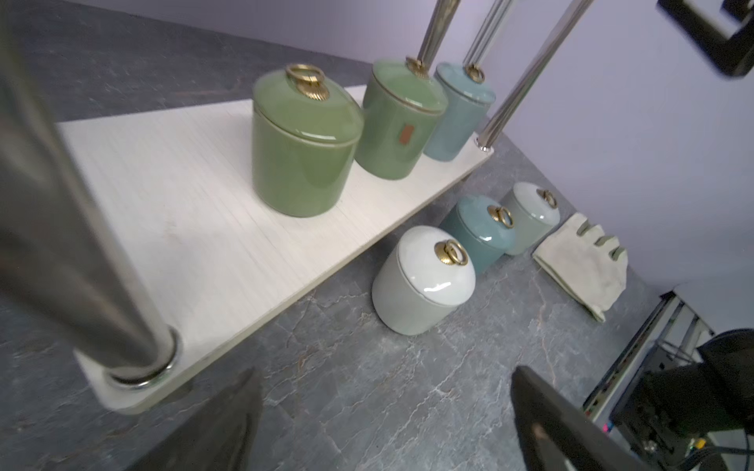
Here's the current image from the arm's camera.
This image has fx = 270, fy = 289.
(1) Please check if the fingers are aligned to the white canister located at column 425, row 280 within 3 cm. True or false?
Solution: False
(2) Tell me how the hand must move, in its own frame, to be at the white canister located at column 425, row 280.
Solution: Right by 3.5 cm; down by 3.5 cm; forward by 10.4 cm
